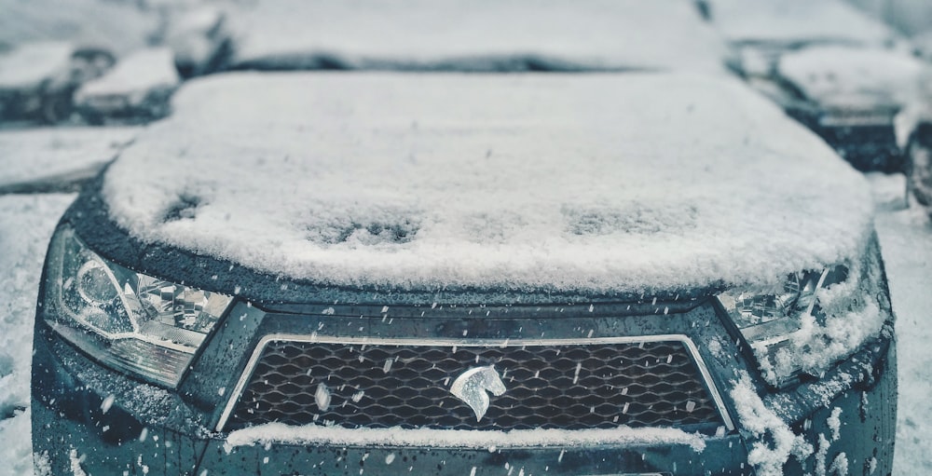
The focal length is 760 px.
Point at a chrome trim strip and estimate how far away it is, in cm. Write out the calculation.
Position in the image: (470, 344)
Opposite edges: (246, 362), (701, 359)
Span in pixels = √((701 - 246)² + (362 - 359)²) = 455 px
Actual span ≈ 80.6 cm
Distance = focal length · actual span / span in pixels = 760 · 80.6 / 455 = 134.6 cm
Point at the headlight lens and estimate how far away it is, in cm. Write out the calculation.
Position in the image: (126, 313)
Opposite edges: (46, 274), (198, 346)
Span in pixels = √((198 - 46)² + (346 - 274)²) = 168 px
Actual span ≈ 31.7 cm
Distance = focal length · actual span / span in pixels = 760 · 31.7 / 168 = 143.4 cm
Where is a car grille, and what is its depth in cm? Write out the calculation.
Position in the image: (435, 370)
Opposite edges: (245, 385), (704, 385)
Span in pixels = 704 - 245 = 459 px
Actual span ≈ 82.6 cm
Distance = focal length · actual span / span in pixels = 760 · 82.6 / 459 = 136.8 cm
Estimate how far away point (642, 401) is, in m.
1.384
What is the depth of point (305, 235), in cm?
144.3
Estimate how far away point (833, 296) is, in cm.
145.4
